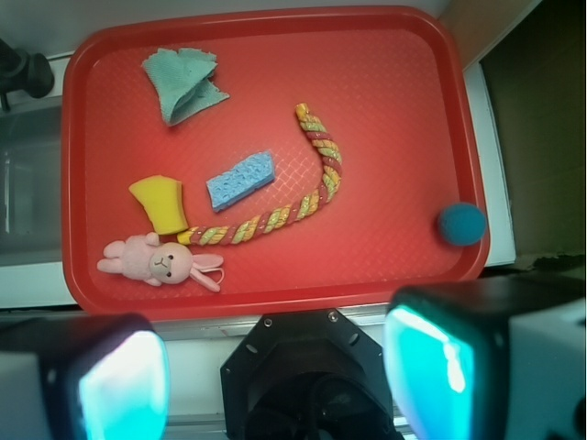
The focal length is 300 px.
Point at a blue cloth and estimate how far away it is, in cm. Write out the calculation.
Pixel: (184, 82)
Edges: (156, 91), (215, 68)
Size in pixels = sqrt((215 - 156)**2 + (91 - 68)**2) = 63 px
Actual size ~ 6.1 cm
Distance = focal length * actual size / size in pixels = 300 * 6.1 / 63 = 29.0 cm
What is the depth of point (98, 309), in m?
0.26
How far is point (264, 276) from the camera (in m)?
0.28
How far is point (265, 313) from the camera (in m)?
0.27
